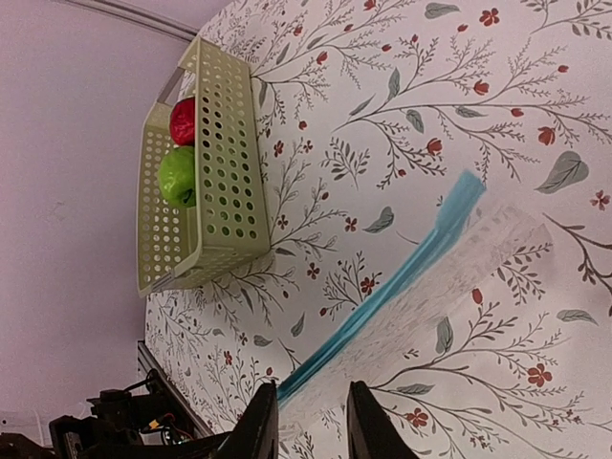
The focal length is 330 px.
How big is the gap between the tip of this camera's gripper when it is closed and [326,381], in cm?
16.8

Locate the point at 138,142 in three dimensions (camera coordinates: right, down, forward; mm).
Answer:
(-367, -187, 627)

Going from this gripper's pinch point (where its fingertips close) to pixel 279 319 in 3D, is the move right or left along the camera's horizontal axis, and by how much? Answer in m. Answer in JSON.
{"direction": "left", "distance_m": 0.028}

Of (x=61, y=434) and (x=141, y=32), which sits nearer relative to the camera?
(x=61, y=434)

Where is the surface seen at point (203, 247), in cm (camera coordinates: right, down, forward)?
(-8.7, 1.6, 26.5)

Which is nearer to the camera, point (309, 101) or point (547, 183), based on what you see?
point (547, 183)

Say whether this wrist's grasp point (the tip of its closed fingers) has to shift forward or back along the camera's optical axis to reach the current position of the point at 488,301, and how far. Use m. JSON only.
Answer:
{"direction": "forward", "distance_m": 0.077}

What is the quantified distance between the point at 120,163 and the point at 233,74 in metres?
0.387

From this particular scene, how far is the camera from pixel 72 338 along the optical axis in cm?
54.6

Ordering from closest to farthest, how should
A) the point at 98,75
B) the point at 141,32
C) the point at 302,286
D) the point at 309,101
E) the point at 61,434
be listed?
the point at 61,434
the point at 302,286
the point at 309,101
the point at 98,75
the point at 141,32

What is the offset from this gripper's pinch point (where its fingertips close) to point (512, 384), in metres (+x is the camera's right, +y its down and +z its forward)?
(0.118, 0.039, 0.056)

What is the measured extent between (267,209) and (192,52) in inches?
9.44

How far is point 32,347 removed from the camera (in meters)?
0.482

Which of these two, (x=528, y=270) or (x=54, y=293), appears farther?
(x=54, y=293)

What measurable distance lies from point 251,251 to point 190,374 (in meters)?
0.269

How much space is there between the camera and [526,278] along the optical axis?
0.155 metres

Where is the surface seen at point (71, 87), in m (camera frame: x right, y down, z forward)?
(-0.485, -0.289, 0.505)

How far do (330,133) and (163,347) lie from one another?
48.3cm

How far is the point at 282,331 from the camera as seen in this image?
0.298m

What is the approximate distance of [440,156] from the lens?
0.203 m

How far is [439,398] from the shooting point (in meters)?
0.181

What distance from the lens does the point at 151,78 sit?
62.5 centimetres

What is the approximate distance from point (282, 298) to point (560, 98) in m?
0.277

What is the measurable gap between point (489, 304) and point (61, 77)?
0.773 m

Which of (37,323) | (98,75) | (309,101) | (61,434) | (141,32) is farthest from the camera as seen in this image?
(141,32)

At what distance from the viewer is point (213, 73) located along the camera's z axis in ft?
1.125

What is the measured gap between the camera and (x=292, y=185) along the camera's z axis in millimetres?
311
